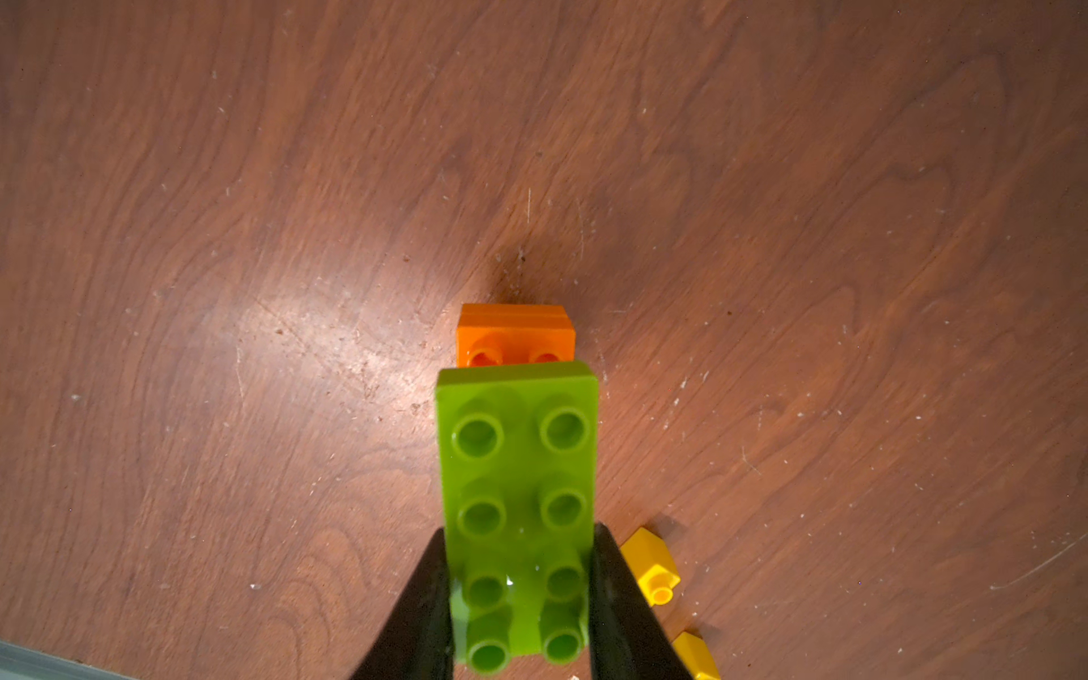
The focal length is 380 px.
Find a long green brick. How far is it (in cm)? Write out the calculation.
Location: (515, 414)
Opposite edges: (445, 522), (592, 513)
Span in the image = √((592 - 445)² + (522 - 513)²) = 147 px
Actual span ≈ 3.1 cm
Distance from the camera = focal length × actual span / span in the image = 380 × 3.1 / 147 = 8.0 cm
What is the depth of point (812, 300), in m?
0.147
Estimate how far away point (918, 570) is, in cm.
20.3
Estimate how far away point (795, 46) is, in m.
0.118
